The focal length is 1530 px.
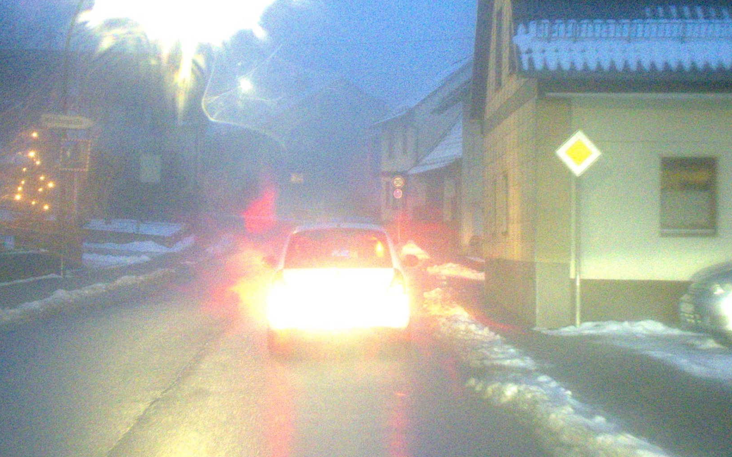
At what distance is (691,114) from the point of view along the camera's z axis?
18.9 meters

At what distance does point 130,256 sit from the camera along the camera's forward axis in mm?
47238

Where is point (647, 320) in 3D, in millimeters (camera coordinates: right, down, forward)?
(3417, 1111, 18550)

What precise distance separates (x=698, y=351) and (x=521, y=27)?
7.63 meters

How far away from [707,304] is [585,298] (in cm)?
233

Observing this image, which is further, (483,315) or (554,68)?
(483,315)

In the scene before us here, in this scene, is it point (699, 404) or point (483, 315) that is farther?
point (483, 315)

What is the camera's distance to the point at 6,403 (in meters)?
12.3

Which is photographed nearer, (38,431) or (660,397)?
(38,431)

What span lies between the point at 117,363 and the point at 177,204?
6040 cm

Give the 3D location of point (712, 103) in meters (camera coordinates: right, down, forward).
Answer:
(4.30, -1.54, 18.99)

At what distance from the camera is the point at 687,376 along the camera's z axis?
529 inches

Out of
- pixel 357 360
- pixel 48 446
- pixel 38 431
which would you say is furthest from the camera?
pixel 357 360

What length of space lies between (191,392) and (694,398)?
4.19 m

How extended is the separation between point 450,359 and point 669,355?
2221 mm

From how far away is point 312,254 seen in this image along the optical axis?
53.0ft

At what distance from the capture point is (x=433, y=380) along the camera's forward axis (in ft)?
45.6

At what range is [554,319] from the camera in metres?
18.9

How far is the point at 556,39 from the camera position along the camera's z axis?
18906 millimetres

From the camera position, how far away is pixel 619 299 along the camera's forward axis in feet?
62.0

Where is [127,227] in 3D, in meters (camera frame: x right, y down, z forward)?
(-8.70, -0.02, 56.16)

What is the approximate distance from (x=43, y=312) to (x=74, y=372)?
29.4 ft

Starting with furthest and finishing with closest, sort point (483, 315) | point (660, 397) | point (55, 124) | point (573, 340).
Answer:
point (55, 124) > point (483, 315) > point (573, 340) > point (660, 397)
